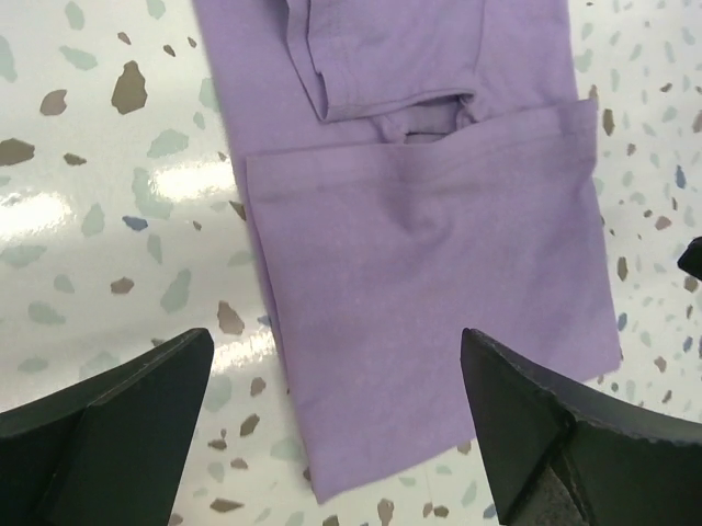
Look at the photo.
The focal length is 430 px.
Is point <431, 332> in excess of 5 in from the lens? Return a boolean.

true

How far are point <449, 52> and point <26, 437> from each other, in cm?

27.6 cm

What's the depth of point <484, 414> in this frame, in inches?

4.8 in

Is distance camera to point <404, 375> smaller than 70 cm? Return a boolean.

true

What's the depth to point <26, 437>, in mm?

64 mm

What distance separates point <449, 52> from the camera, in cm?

26.3 cm

